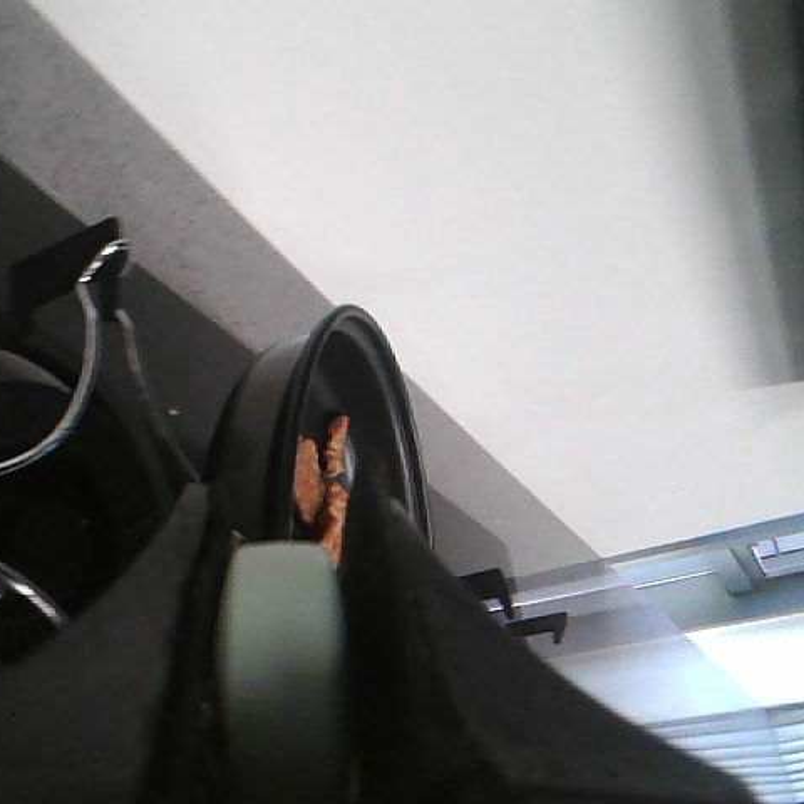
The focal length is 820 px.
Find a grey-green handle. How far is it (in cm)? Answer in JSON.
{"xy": [282, 655], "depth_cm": 9.3}
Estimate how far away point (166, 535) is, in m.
0.106
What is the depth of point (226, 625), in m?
0.095
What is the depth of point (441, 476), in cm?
69.6
